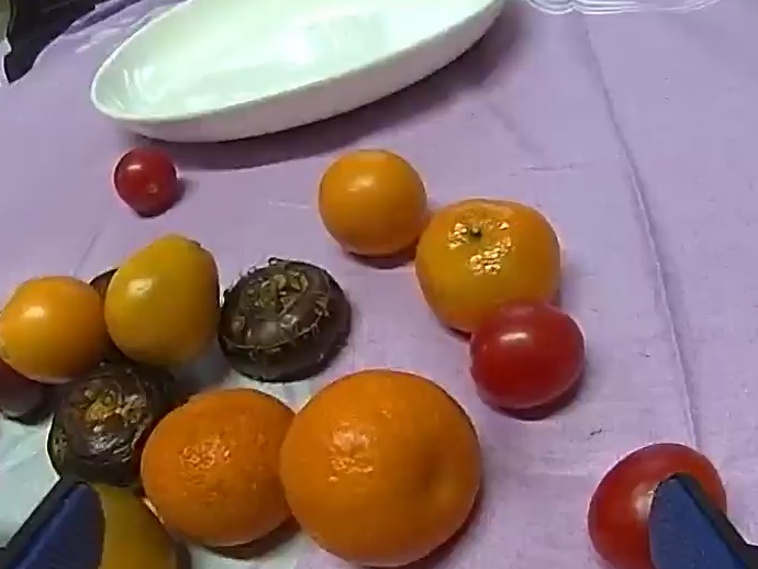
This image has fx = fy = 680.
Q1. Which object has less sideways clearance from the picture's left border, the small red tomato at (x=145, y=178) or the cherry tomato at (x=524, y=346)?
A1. The small red tomato

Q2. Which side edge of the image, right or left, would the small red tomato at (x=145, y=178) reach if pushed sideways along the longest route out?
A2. Right

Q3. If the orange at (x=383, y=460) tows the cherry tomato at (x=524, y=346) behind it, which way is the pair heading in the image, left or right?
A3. Left

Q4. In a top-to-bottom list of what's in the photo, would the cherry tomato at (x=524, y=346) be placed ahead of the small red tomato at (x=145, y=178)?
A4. No

